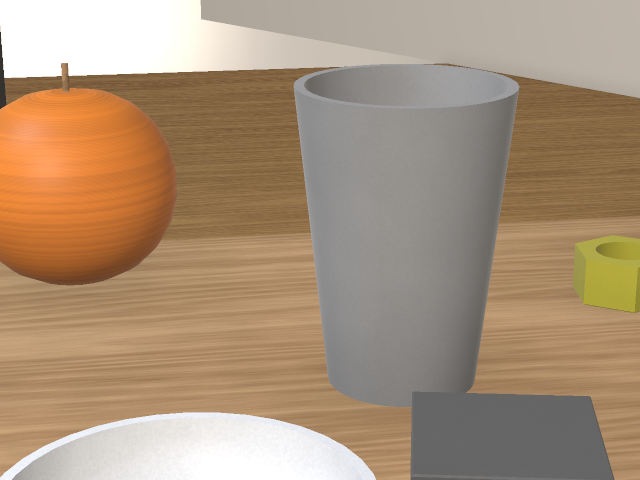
Weighing the cup at <403, 219> against point <572, 422> for camera distance, the nearer is point <572, 422>.
Between point <391, 325> and point <98, 106>, the nearer to the camera turns out to be point <391, 325>.
Measured from the camera, the closer of point <331, 164> and point <497, 281> is point <331, 164>.
The actual distance between point <609, 170> and the cup at <403, 219> is close to 3.027 m.
Of point <609, 170> and point <220, 434>, the more remote from the camera is point <609, 170>.
The segment joining point <220, 434> and point <497, 281> has a length of 0.192 m.
A straight line from point <391, 325> to point <331, 164> would be 0.050 m long.
